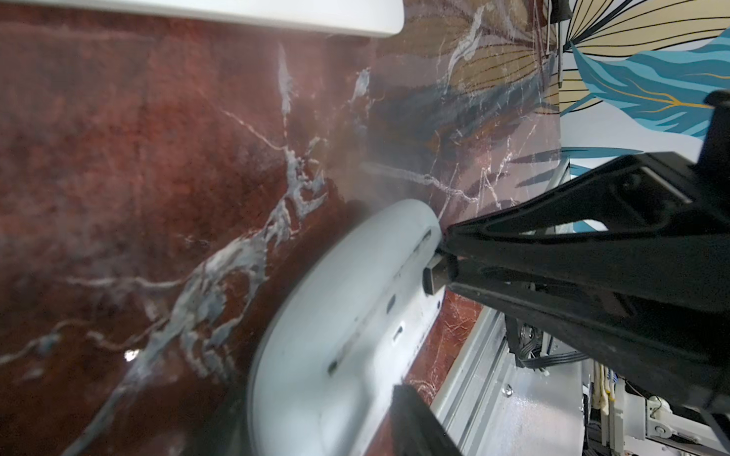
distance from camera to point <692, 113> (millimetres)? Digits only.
523
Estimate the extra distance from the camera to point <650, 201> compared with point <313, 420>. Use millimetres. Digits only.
51
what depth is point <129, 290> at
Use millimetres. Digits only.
70
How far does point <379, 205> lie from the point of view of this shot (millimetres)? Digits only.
152
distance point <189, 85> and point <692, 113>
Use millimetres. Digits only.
675
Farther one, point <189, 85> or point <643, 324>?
point <643, 324>
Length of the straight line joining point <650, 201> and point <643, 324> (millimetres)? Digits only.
41
